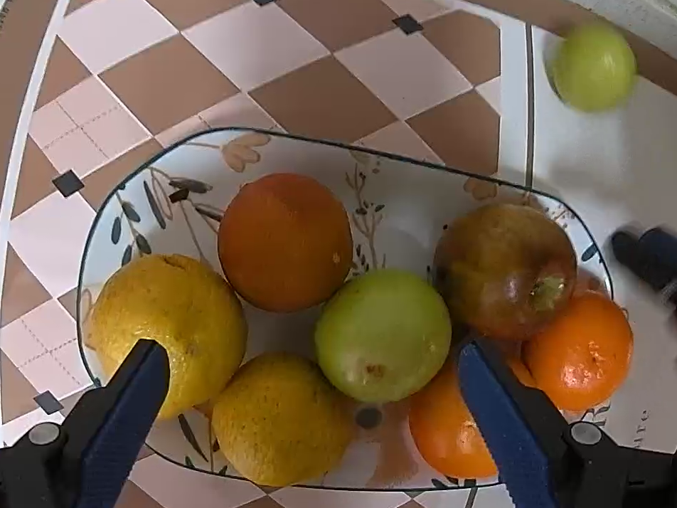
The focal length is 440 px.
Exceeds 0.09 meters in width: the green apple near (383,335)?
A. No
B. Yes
A.
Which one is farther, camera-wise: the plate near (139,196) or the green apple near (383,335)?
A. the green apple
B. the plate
B.
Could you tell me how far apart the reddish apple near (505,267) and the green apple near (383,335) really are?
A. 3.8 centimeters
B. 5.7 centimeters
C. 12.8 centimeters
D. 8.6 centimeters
B.
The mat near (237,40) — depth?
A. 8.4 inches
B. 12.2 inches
A.
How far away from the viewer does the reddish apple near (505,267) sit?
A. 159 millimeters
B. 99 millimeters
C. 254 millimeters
A.
